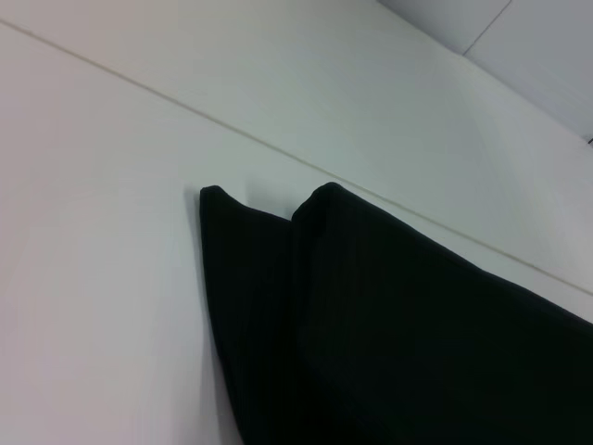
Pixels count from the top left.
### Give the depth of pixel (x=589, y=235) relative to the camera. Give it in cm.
70.5 centimeters

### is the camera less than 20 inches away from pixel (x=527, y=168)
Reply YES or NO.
NO

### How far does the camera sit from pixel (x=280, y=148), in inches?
15.7 inches

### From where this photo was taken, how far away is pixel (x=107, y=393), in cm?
20.1 centimeters

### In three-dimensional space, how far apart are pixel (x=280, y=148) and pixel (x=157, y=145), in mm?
105 millimeters

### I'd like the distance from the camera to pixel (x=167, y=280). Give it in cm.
25.3 centimeters

